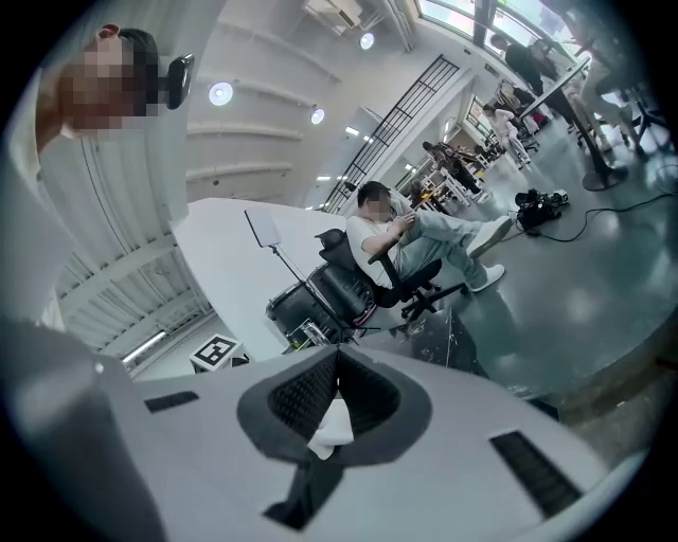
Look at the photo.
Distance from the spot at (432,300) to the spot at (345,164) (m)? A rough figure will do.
6.8 meters
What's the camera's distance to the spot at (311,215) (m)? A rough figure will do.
3.8 meters
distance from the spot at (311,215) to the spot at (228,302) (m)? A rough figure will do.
3.0 meters
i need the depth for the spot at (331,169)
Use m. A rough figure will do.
6.4 meters
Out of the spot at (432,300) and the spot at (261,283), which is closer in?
The spot at (432,300)
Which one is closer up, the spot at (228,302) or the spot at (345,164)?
The spot at (228,302)
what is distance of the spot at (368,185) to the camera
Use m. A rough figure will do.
1.1 meters
